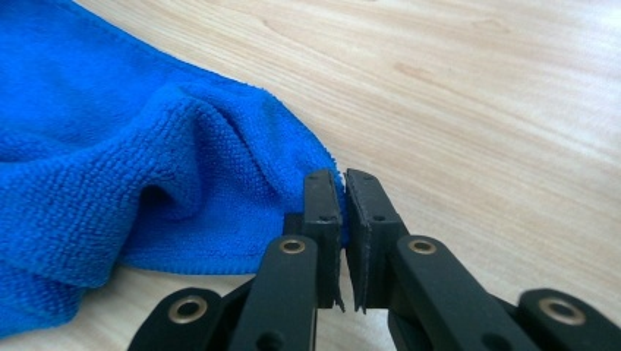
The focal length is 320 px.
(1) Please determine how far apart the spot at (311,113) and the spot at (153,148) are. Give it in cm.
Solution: 8.8
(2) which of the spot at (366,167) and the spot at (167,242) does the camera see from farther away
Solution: spot at (366,167)
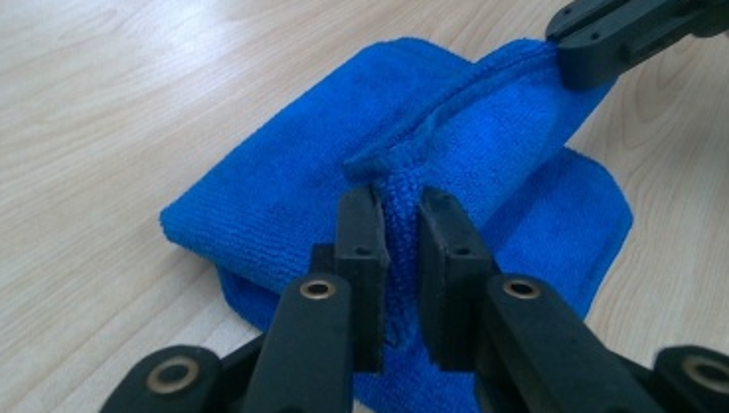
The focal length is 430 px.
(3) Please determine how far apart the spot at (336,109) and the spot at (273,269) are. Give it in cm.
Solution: 9.3
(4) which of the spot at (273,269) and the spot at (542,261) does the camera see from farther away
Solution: spot at (542,261)
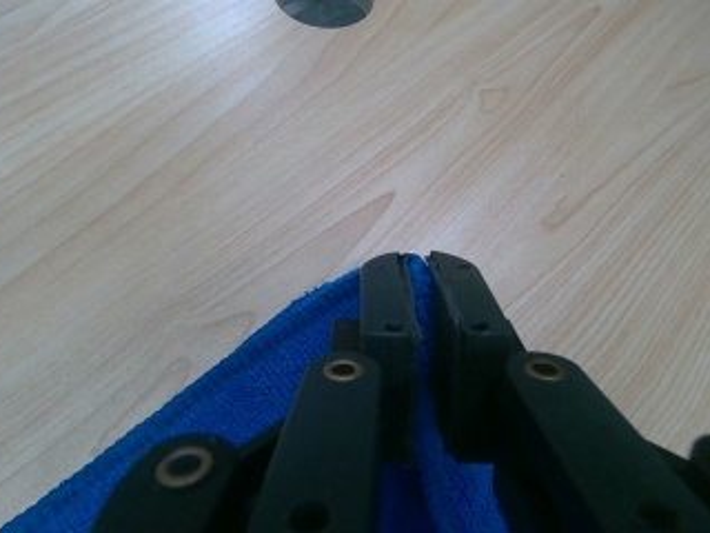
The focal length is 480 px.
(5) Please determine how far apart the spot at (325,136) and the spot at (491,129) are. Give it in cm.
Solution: 7.4
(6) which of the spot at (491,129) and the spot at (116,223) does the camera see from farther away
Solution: spot at (491,129)
